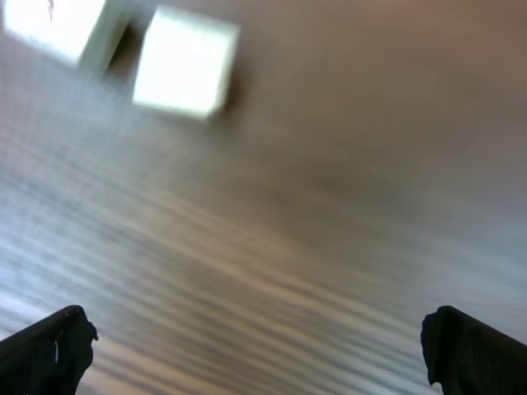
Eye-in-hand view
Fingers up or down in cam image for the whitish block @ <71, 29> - up
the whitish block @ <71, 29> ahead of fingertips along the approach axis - 8 cm
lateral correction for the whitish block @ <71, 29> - left
